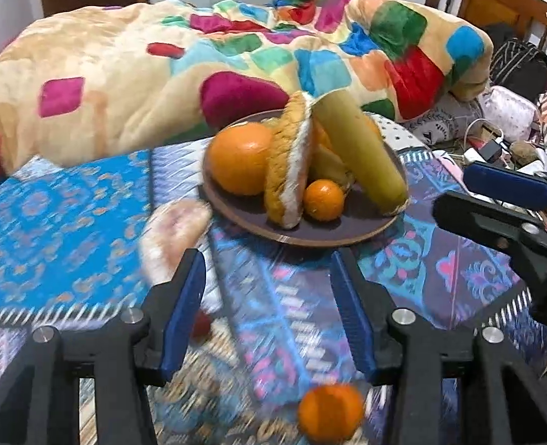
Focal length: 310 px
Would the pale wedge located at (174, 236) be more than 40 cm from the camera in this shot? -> No
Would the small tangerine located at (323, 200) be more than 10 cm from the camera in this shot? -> Yes
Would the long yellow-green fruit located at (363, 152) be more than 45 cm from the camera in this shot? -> No
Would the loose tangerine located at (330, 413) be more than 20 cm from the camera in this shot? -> No
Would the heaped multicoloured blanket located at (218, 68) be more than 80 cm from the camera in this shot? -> No
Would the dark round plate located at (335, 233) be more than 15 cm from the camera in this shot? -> Yes
